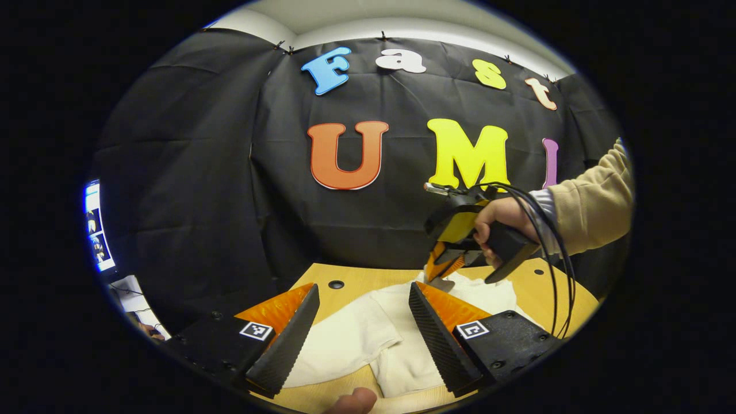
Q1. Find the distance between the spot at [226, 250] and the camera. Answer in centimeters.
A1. 58.5 cm

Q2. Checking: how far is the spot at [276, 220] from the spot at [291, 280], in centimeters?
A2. 32.8 cm

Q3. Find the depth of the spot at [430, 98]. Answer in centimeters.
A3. 55.1 cm

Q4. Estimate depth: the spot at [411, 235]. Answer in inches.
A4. 24.7 in

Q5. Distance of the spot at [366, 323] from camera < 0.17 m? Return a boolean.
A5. false

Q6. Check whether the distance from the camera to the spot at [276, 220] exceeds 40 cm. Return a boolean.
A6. true

